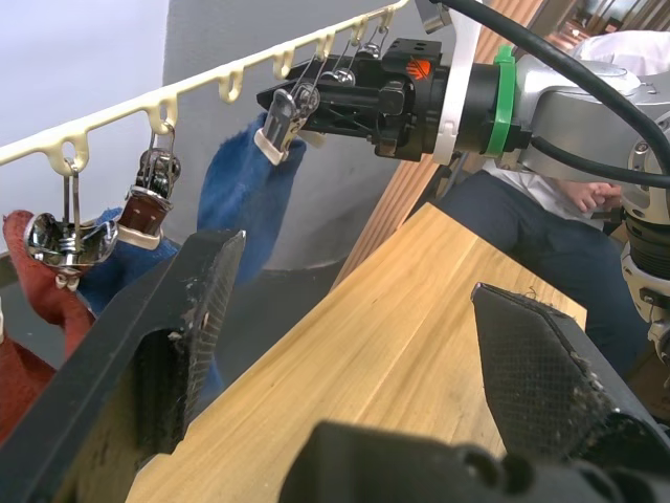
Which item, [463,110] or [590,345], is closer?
[590,345]

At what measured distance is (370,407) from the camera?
13.50 inches

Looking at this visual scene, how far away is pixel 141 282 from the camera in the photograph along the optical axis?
68mm

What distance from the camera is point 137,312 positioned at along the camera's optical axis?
6.3cm

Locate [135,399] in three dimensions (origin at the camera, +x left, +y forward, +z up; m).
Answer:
(0.029, 0.060, -0.022)

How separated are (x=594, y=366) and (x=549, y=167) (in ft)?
0.607

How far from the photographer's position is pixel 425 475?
4.1cm

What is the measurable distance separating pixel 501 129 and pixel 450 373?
23.8 centimetres

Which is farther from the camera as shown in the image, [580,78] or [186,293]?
[580,78]

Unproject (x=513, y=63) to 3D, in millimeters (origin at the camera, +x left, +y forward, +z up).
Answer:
(-95, 213, 98)

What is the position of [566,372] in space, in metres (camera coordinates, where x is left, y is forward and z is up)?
(-0.039, 0.068, -0.020)

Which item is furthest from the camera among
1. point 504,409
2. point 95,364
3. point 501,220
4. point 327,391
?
point 501,220

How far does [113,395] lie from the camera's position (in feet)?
0.176

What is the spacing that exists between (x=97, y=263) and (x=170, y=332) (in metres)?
0.093

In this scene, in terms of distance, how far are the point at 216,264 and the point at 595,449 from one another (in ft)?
0.223

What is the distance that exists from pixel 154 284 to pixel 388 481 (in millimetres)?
48

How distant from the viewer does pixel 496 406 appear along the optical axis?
90 millimetres

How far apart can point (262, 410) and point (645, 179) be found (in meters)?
0.291

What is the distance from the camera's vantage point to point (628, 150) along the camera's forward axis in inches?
8.07

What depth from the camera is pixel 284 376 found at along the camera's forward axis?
0.353 m

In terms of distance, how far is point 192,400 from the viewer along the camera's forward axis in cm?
7.1

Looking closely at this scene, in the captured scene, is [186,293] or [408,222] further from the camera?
[408,222]

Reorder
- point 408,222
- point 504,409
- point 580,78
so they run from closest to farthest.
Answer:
point 504,409 → point 580,78 → point 408,222
